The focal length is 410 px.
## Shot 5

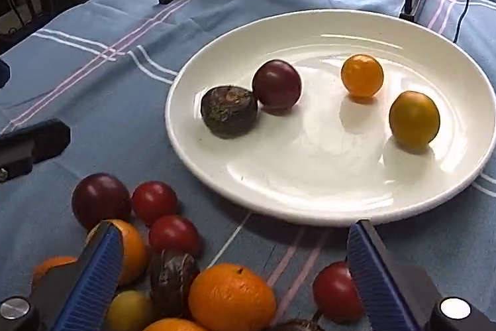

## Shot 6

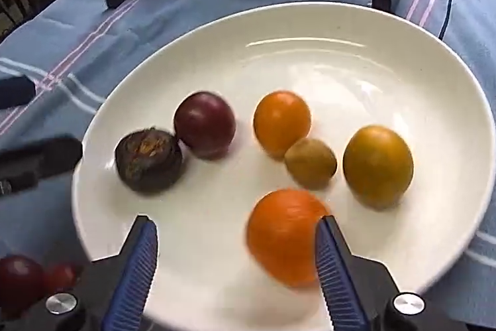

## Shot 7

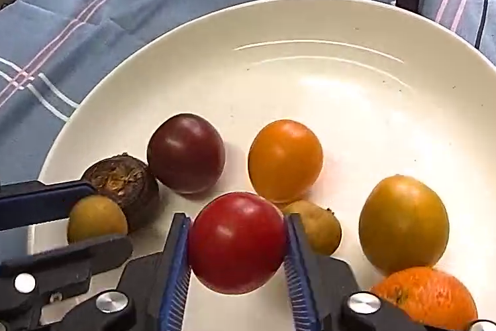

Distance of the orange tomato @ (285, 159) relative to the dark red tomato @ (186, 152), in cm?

4.7 cm.

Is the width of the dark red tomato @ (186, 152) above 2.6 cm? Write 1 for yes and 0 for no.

1

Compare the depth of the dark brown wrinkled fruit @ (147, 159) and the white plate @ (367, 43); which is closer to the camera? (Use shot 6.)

The dark brown wrinkled fruit.

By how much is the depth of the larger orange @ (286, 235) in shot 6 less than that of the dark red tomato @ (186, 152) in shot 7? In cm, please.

2.8 cm.

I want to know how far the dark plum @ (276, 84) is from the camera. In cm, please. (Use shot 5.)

31.0 cm.

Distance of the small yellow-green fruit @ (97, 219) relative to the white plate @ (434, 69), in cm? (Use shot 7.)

18.7 cm.

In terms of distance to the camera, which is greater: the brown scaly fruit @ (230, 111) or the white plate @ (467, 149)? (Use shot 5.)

The brown scaly fruit.

